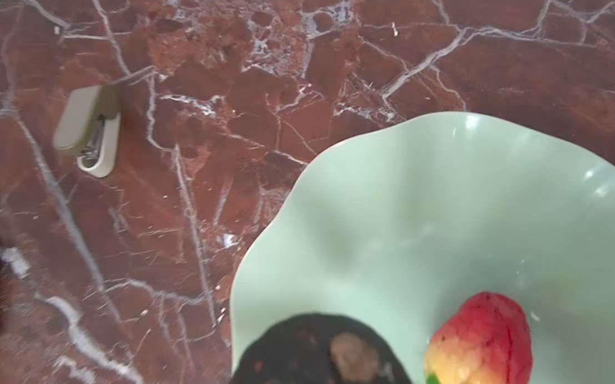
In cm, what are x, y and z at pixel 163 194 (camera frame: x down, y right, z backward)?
(0.3, -11.5, -29.5)

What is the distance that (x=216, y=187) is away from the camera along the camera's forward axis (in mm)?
290

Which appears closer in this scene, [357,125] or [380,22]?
[357,125]

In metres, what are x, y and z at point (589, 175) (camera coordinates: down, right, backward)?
(-0.007, 0.140, -0.191)

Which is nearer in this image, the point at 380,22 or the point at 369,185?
the point at 369,185

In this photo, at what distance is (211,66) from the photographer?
32.7 centimetres

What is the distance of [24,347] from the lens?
0.273 metres

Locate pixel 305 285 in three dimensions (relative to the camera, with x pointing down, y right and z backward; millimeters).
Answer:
(54, -2, -225)

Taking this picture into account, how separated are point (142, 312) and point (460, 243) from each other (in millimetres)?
225

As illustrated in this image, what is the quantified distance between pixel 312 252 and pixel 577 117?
0.660 ft

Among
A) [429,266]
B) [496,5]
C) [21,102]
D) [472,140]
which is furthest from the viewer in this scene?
[21,102]

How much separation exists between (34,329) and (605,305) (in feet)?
1.228

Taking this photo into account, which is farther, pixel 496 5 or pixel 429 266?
pixel 496 5

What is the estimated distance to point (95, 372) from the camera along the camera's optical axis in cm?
25.8

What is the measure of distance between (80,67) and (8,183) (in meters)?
0.118

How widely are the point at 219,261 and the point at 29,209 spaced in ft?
0.592

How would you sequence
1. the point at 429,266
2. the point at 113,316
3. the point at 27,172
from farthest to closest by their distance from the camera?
1. the point at 27,172
2. the point at 113,316
3. the point at 429,266

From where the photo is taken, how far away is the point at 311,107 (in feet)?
0.979

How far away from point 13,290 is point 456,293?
33.4 cm

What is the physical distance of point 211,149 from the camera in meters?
0.301

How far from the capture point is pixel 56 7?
1.256 ft

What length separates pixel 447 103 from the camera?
0.281m

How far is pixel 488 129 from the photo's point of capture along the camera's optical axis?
0.206 m
